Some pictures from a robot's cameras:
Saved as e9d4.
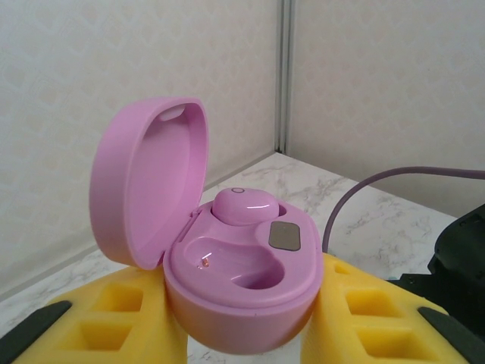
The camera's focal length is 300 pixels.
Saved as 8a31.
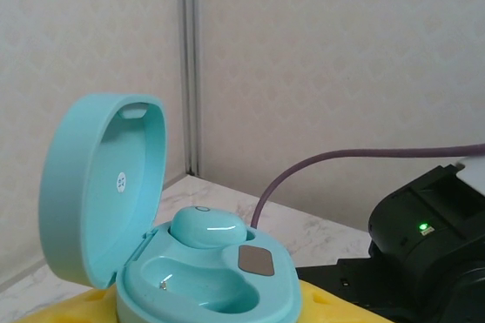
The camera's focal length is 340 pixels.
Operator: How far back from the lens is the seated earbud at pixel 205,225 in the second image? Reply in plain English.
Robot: Looks like 8.9 cm.
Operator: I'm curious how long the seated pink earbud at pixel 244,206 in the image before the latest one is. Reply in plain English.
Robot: Looks like 2.1 cm.
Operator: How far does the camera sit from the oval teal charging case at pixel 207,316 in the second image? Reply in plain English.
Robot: The oval teal charging case at pixel 207,316 in the second image sits about 5.8 cm away.
